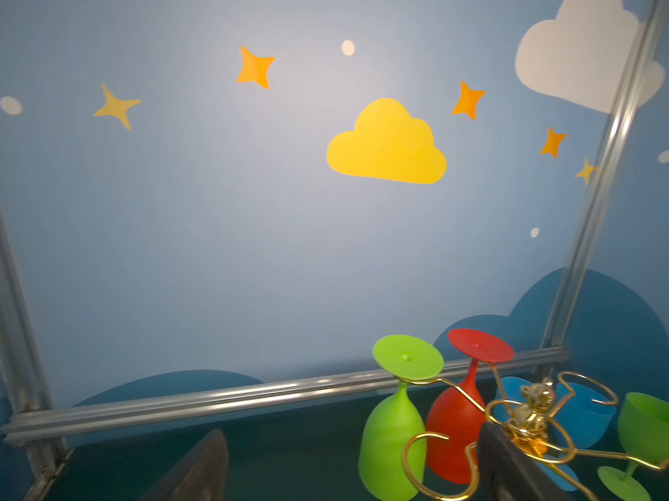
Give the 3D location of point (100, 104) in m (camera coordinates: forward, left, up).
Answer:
(0.427, 0.320, 0.185)

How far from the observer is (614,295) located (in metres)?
0.66

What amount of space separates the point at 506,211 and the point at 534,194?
0.274 ft

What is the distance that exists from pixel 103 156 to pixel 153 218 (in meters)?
0.10

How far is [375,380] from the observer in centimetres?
60.0

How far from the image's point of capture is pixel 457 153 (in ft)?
1.91

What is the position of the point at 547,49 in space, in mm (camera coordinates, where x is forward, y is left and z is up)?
(583, -429, 375)

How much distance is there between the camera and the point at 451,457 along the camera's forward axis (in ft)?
1.05

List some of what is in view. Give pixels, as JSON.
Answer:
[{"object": "green glass", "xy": [388, 447]}, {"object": "red glass", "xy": [454, 433]}]

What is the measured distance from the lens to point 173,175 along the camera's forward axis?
1.523 feet

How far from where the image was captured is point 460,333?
0.34 metres

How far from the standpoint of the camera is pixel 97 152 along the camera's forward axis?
0.44 m

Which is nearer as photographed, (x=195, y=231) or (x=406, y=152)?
(x=195, y=231)

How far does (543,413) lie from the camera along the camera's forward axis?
21.1 cm

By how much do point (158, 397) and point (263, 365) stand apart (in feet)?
0.61

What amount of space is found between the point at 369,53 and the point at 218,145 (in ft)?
0.94

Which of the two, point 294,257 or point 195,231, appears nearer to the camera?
point 195,231

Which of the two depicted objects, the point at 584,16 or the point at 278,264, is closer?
the point at 278,264
